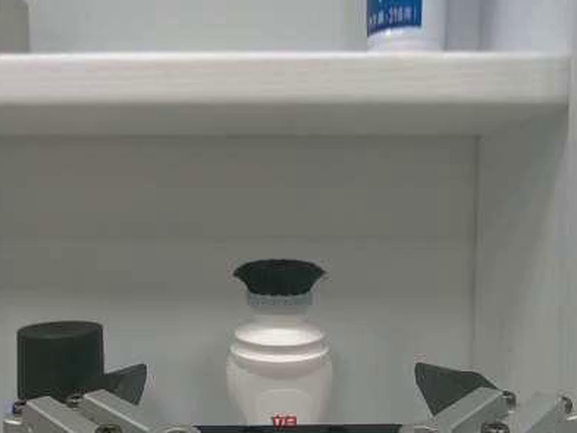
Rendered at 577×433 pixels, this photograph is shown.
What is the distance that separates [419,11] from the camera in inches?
9.50

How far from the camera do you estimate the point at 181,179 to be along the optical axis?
0.29 m

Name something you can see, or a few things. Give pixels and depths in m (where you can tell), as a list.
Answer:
- black round cap (56,373): 0.218 m
- black bristly cap (279,276)

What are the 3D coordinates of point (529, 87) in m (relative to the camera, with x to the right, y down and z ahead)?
(0.080, -0.043, 0.198)

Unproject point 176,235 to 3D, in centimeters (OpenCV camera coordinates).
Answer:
(-5.7, 1.0, 28.9)

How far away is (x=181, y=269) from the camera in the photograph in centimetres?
29.0

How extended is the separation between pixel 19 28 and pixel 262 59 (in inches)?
4.59

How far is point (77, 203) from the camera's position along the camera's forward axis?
286mm

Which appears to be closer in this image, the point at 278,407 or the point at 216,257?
the point at 278,407

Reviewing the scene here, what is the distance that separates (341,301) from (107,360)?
0.12 meters

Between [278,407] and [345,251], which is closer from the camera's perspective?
[278,407]

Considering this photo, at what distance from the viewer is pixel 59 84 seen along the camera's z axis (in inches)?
7.66

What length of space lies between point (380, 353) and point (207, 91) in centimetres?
16.6

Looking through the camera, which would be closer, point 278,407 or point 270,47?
point 278,407

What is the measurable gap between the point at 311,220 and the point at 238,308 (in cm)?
5.8

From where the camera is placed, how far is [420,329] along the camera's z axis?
294 mm

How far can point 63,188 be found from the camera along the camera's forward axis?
28.5 centimetres

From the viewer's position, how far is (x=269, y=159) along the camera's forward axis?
291mm
